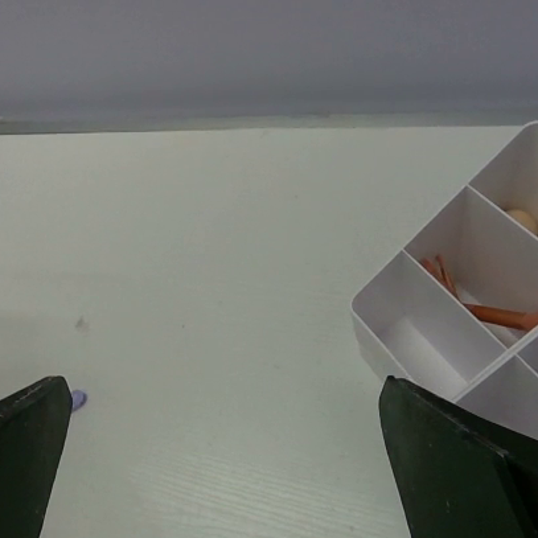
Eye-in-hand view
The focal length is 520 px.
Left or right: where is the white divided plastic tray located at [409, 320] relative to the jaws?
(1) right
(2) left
(1)
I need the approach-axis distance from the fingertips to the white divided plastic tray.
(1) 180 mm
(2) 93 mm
(1)
